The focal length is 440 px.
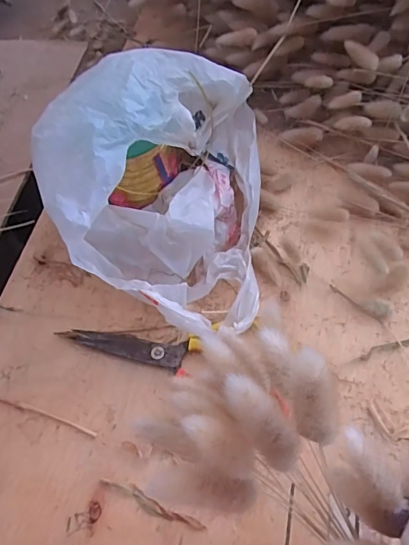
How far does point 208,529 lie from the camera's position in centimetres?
32.5

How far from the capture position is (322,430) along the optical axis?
171 mm

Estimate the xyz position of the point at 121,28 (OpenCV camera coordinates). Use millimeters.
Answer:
(-160, -475, 852)

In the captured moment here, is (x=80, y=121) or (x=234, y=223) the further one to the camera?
(x=234, y=223)

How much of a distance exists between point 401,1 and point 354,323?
1.117 ft

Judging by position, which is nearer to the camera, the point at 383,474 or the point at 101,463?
the point at 383,474

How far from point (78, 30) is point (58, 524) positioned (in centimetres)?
82.8

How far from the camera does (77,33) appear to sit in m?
0.828

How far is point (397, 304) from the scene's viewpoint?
410 millimetres

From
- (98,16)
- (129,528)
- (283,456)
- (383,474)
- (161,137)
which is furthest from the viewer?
(98,16)

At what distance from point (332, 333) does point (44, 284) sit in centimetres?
28.5

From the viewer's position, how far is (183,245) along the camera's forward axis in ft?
1.317

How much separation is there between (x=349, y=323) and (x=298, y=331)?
0.047 meters

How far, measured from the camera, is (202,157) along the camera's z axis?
0.457m

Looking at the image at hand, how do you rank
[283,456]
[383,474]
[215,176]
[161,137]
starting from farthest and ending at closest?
[215,176] → [161,137] → [383,474] → [283,456]

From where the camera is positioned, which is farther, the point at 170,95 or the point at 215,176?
the point at 215,176

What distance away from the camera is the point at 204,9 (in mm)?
592

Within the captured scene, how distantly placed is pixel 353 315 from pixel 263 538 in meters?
0.200

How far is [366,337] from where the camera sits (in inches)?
15.46

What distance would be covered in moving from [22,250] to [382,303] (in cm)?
36.5

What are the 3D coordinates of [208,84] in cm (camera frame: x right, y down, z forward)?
(0.3, -18.5, 43.1)

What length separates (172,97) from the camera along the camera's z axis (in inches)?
15.84

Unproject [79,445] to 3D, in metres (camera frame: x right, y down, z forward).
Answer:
(-0.103, 0.143, 0.362)
